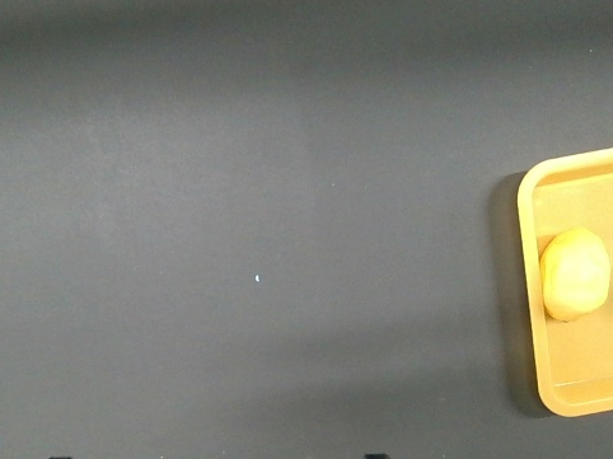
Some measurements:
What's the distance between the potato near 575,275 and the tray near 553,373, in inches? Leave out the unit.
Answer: 5
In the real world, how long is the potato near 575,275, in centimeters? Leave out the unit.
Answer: 9
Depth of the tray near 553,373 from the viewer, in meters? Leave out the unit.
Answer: 0.52
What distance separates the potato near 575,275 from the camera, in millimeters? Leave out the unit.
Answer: 457
